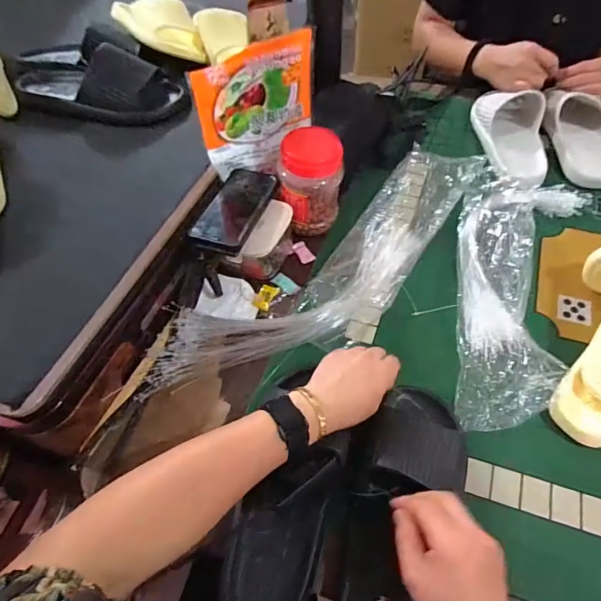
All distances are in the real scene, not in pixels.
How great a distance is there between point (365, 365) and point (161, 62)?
0.668 m

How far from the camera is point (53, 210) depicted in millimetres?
598

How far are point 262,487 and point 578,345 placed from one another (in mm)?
435

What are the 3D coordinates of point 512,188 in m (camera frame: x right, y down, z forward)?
(0.334, -0.174, 0.659)

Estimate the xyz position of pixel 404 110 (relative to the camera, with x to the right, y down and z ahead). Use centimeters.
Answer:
(20.9, -37.3, 86.3)

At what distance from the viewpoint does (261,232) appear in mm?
612

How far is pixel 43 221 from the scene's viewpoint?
592 mm

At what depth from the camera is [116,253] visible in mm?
731

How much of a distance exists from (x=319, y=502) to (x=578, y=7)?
102.8 cm

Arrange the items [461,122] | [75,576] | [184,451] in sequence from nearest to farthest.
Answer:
[75,576] → [184,451] → [461,122]

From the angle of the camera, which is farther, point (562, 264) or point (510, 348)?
point (562, 264)

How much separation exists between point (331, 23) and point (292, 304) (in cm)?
54.4

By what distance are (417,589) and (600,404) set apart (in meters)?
0.319

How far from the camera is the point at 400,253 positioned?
2.030 feet

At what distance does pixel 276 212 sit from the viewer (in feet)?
2.066

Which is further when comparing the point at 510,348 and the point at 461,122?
the point at 461,122

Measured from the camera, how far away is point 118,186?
717 millimetres

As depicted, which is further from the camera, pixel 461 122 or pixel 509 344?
pixel 461 122

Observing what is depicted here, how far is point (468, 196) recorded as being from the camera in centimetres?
69.0

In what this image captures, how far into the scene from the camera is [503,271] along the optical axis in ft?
1.808

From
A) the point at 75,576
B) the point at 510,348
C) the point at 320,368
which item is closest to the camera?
the point at 75,576

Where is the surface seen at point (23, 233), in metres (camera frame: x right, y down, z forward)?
(-0.363, -0.085, 0.577)

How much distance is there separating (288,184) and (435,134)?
0.370 meters
